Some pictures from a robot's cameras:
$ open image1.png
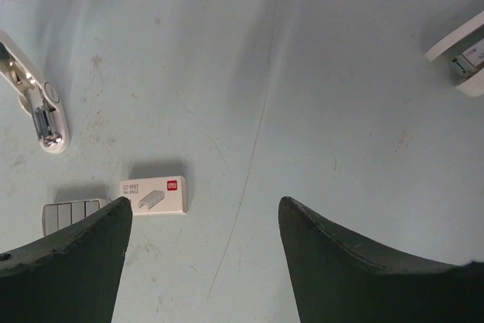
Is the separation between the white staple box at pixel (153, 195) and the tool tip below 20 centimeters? Yes.
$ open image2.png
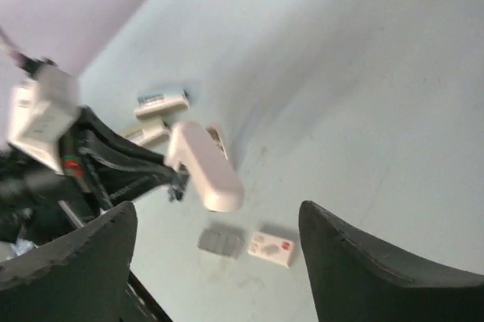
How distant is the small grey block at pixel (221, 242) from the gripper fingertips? 33.1 centimeters.
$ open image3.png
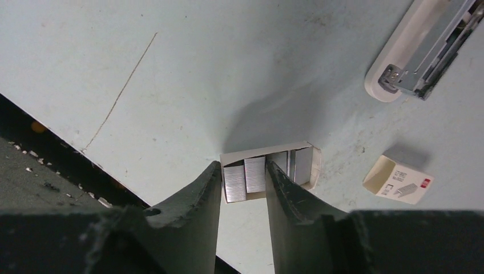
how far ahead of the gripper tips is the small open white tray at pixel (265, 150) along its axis 0.9 centimeters.
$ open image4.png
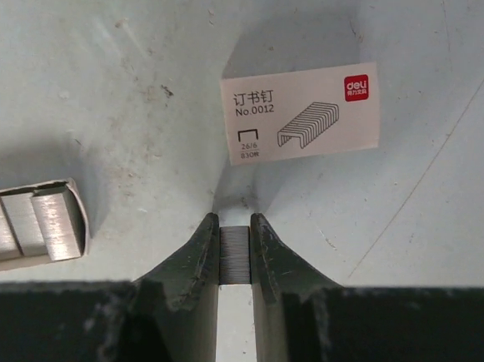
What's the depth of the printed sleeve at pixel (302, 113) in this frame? 12.3 centimeters.
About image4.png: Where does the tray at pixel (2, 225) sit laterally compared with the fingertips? 9.1 centimeters to the left.
